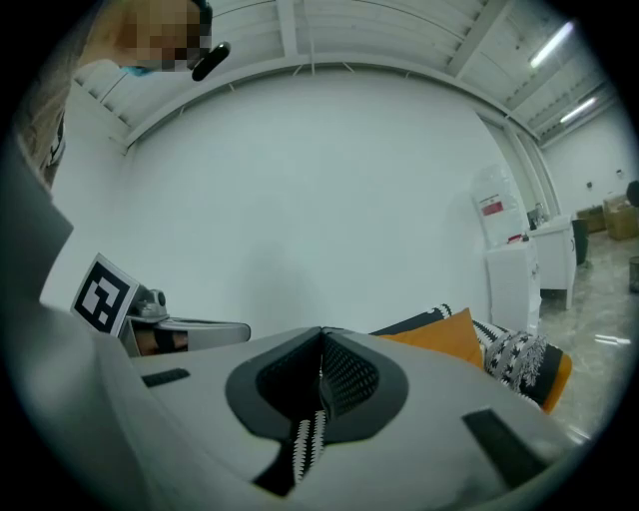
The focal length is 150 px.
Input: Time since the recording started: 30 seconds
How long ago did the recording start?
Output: 30 seconds
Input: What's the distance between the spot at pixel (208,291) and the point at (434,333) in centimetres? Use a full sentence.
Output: The segment joining the spot at pixel (208,291) and the point at (434,333) has a length of 107.4 cm.
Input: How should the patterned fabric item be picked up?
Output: Pinch a fold of the fabric gently and lift it slowly so it doesn't snag.
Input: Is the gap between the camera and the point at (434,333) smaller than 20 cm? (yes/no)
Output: No
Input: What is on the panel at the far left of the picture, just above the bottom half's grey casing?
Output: A black and white square marker
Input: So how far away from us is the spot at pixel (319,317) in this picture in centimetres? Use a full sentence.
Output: The camera depth at the spot at pixel (319,317) is 67.9 cm.
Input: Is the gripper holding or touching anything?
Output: Black and white patterned fabric shows between the gripper's jaws, and it seems to be touching it.
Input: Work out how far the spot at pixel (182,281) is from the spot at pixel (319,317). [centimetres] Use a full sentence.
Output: The direct distance between the spot at pixel (182,281) and the spot at pixel (319,317) works out to 80.4 cm.
